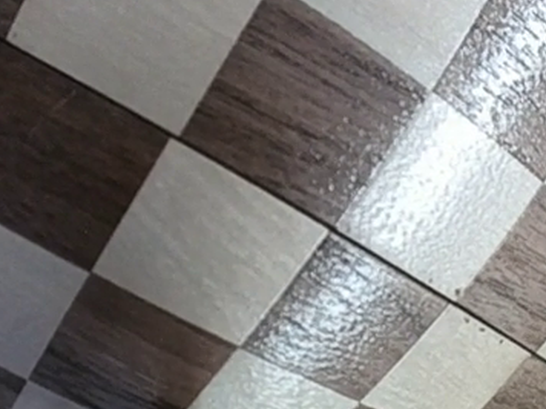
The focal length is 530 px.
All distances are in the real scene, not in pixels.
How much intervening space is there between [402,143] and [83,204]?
0.173 feet

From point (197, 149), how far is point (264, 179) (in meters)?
0.01

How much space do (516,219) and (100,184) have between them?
2.95 inches

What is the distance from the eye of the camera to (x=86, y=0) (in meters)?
0.07

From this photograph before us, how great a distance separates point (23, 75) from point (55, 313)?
0.04m

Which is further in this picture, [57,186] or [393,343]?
[393,343]

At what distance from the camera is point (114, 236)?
83mm

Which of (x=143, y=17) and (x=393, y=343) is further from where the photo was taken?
(x=393, y=343)

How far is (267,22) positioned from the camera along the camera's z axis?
74 mm

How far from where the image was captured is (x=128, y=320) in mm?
90

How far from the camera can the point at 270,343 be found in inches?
3.77

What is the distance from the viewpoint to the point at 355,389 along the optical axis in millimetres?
103

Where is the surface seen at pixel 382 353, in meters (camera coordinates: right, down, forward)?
(0.022, 0.029, 0.101)

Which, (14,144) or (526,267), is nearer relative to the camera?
(14,144)

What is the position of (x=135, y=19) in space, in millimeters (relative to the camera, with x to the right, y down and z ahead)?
(-19, -27, 71)

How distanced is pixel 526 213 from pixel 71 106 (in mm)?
83

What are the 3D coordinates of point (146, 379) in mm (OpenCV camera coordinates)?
(-23, 34, 95)

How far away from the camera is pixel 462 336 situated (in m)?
0.10

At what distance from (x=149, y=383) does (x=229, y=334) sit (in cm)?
1.9

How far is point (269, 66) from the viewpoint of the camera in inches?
3.02

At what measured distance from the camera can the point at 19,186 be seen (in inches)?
3.06
